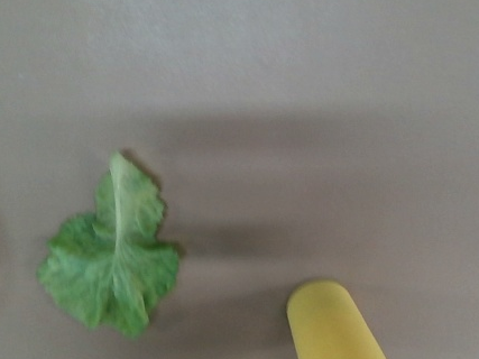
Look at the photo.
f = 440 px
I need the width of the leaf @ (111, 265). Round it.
about 0.11 meters
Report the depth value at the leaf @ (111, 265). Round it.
about 0.39 meters
